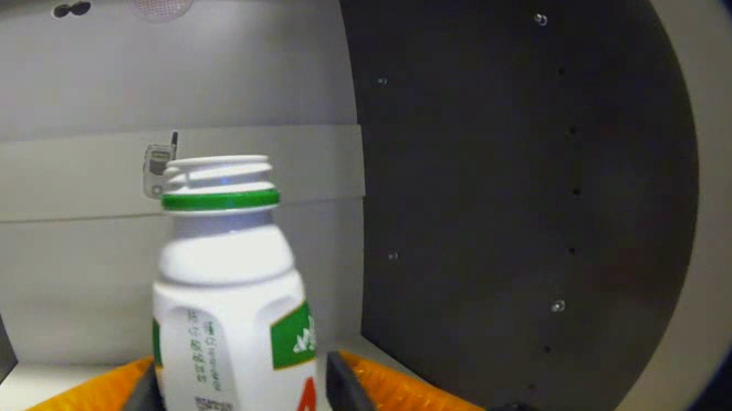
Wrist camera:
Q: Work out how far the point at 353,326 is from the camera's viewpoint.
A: approx. 14.0in
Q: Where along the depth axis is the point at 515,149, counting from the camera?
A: approx. 7.4in
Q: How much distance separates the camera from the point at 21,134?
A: approx. 7.1in
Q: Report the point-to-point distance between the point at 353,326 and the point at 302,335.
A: approx. 10.4in
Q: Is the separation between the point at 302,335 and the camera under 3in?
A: no
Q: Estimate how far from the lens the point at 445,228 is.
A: approx. 9.8in
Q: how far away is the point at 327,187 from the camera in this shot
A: approx. 12.5in
